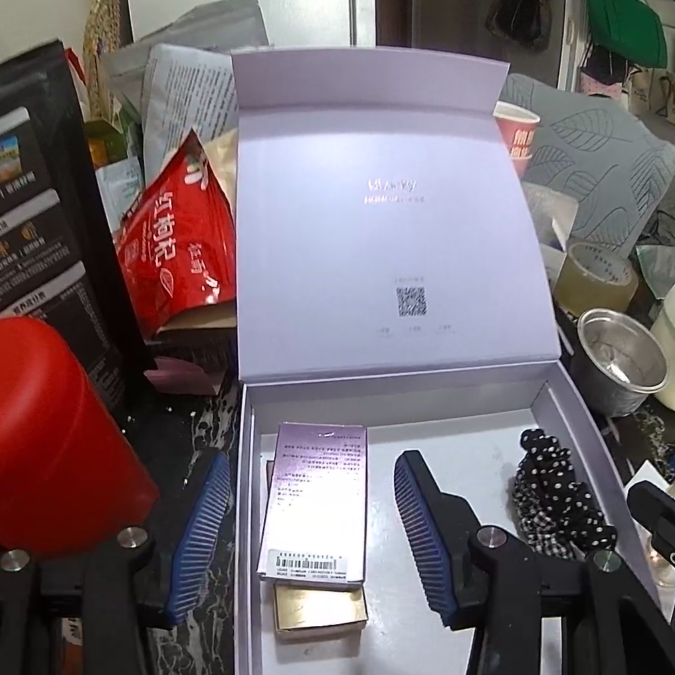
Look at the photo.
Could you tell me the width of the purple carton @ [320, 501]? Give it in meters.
About 0.050 m
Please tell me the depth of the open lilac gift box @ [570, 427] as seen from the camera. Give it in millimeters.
About 236 mm
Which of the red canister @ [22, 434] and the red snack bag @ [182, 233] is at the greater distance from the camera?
The red snack bag
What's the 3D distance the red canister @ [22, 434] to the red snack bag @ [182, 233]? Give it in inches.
About 7.4 in
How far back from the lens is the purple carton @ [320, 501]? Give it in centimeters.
About 19.3 cm
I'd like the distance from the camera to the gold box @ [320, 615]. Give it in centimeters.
About 16.5 cm
